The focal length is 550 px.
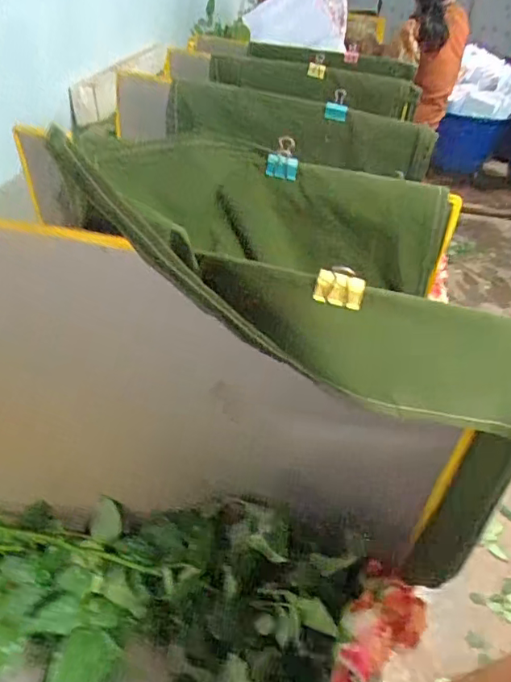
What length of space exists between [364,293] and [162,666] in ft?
1.376

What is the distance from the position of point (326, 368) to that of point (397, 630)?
26.0 centimetres

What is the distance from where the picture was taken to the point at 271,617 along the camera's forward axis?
48.9 cm

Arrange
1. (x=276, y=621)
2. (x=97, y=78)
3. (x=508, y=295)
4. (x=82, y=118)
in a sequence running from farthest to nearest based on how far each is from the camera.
(x=508, y=295), (x=82, y=118), (x=97, y=78), (x=276, y=621)

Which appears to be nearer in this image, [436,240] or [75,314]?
[75,314]

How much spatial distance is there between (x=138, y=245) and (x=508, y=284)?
103.88 inches

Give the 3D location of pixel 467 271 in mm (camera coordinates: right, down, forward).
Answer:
(1043, -344, 2691)

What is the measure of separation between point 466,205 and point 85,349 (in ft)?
8.492

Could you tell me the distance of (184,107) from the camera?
2.756 ft

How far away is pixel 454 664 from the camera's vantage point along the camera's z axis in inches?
49.82

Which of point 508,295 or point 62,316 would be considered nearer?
point 62,316

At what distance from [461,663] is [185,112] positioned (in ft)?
4.325

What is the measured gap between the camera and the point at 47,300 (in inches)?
19.32

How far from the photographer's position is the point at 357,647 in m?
0.469

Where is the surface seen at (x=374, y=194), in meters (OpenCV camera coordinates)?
(0.126, -0.155, 0.579)

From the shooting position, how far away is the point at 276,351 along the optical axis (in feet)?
1.226

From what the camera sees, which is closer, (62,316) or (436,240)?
(62,316)

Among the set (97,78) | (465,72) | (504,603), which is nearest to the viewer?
(504,603)

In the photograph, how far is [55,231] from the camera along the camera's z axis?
40.5cm

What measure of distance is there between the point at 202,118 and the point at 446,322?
630mm

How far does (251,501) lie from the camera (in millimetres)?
553

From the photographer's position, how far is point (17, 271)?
0.466 m

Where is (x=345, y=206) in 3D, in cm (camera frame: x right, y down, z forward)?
(9.8, -14.6, 59.4)
